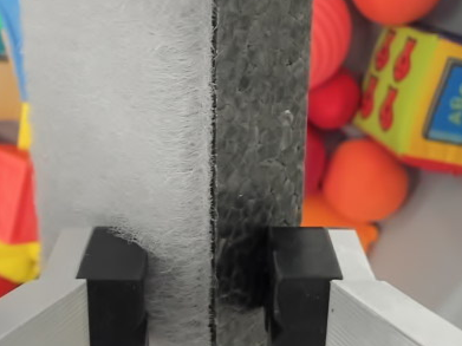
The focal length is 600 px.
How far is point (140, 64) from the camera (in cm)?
12.3
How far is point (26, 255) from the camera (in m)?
0.458
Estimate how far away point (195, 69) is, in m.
0.120
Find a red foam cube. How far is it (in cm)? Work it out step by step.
Position in the image: (5, 165)
Edges: (3, 144), (10, 243)
Apparent size = √((10 - 3)² + (243 - 144)²) = 99 px
Real size ≈ 6.5 cm
Depth = focal length × real size / apparent size = 600 × 6.5 / 99 = 39.4 cm
